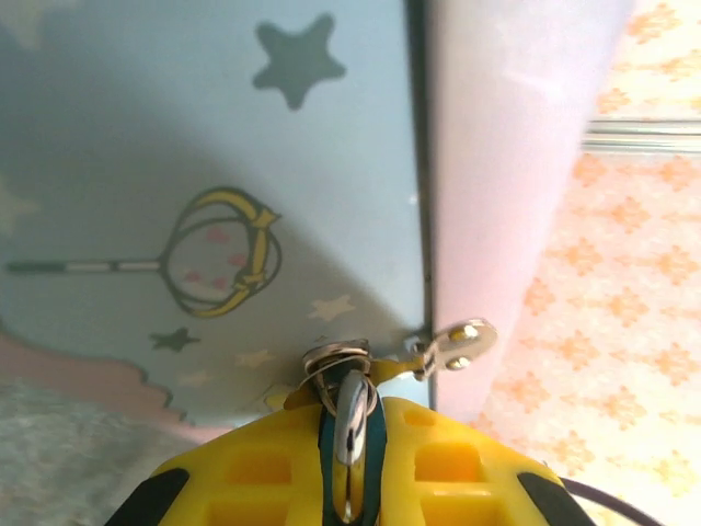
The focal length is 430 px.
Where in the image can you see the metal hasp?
(455, 345)

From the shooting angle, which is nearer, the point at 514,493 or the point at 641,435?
the point at 514,493

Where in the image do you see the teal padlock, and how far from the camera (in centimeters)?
(378, 461), 6.9 centimeters

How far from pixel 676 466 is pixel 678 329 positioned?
0.182 metres

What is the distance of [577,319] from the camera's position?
2.091 ft

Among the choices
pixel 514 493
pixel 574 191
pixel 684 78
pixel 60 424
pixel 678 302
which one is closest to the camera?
pixel 514 493

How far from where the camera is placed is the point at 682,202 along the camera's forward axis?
0.637 meters

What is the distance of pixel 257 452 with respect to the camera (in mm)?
70

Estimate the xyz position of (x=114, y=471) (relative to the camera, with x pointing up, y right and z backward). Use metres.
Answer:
(-0.075, -0.083, -0.153)

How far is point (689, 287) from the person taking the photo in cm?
61.0

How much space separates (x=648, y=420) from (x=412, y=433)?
0.678 m

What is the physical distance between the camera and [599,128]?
66.6 cm

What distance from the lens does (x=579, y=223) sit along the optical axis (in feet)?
2.192

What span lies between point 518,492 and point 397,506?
0.018 metres

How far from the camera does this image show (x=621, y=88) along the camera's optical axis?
592 millimetres

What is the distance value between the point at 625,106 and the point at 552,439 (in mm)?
496

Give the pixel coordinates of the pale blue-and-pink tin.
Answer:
[220,164]

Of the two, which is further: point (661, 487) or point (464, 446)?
point (661, 487)

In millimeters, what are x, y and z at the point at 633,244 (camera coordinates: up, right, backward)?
(29, 433, -641)

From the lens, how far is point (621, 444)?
58.7 cm
